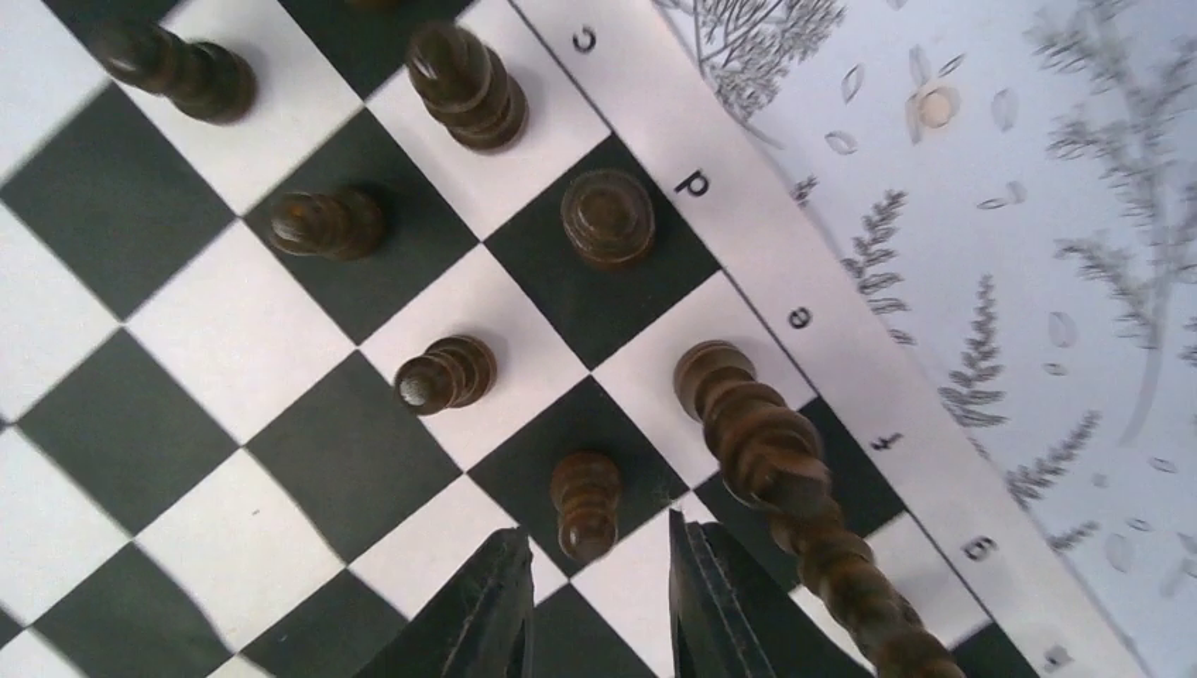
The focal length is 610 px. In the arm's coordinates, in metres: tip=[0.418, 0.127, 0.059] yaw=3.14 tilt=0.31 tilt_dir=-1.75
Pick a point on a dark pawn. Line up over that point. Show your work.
Dark pawn: pixel (446, 377)
Spot straight below the gripper: (608, 495)
Gap right in the image ≈ -0.030 m
Gap up in the image ≈ 0.025 m
Image right, in the arm's axes = (cos(yaw), sin(yaw)) = (cos(3.14), sin(3.14)) = (-1.000, 0.002)
Image up, in the arm's axes = (-sin(yaw), cos(yaw)) = (-0.002, -1.000)
Move = gap right × image right + gap up × image up = -0.030 × (-1.000, 0.002) + 0.025 × (-0.002, -1.000) = (0.030, -0.025) m
Target = tip + move = (0.418, 0.127) + (0.030, -0.025) = (0.448, 0.102) m
Length of the move = √(0.030² + (-0.025)²) = 0.039 m
Lined up already (within 0.02 m)? 0.039 ≥ 0.02, so no
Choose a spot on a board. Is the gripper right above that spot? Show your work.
Board: pixel (243, 512)
Spot straight below the gripper: (608, 495)
Gap right in the image ≈ -0.086 m
Gap up in the image ≈ -0.011 m
Image right, in the arm's axes = (cos(yaw), sin(yaw)) = (cos(3.14), sin(3.14)) = (-1.000, 0.002)
Image up, in the arm's axes = (-sin(yaw), cos(yaw)) = (-0.002, -1.000)
Move = gap right × image right + gap up × image up = -0.086 × (-1.000, 0.002) + (-0.011) × (-0.002, -1.000) = (0.086, 0.011) m
Target = tip + move = (0.418, 0.127) + (0.086, 0.011) = (0.504, 0.138) m
Length of the move = √(0.086² + 0.011²) = 0.087 m
Lined up (within 0.02 m)? 0.087 ≥ 0.02, so no
